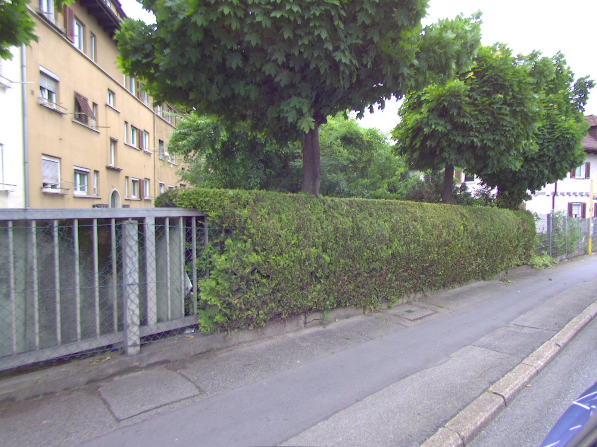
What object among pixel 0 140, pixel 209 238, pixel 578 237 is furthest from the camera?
pixel 578 237

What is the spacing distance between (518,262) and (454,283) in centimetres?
389

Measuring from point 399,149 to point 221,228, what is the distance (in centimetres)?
586

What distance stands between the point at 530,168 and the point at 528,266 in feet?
9.11

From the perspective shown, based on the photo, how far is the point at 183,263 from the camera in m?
3.62

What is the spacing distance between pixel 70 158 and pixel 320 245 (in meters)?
13.9

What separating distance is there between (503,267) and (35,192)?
1431cm

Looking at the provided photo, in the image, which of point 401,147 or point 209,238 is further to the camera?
point 401,147

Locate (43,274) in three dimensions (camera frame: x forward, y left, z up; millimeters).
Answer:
(2821, 1976, -381)

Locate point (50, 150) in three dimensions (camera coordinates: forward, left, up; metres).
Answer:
(13.10, 8.97, 2.53)

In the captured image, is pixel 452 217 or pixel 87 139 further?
pixel 87 139

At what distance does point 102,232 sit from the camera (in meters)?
3.10

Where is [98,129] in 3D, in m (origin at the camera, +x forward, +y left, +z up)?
(16.70, 9.20, 4.14)

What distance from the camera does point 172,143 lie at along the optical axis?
12.7 m

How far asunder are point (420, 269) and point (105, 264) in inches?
190

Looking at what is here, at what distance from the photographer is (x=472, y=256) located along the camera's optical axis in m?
7.54

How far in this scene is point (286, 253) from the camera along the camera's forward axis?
13.3 feet

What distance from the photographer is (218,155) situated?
1297cm

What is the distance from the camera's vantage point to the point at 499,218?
8591 millimetres

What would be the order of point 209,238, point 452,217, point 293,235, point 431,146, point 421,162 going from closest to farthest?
point 209,238, point 293,235, point 452,217, point 431,146, point 421,162

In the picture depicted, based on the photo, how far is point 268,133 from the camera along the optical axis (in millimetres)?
4840

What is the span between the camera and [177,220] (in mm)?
3560

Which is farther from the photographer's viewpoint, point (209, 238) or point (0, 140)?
point (0, 140)
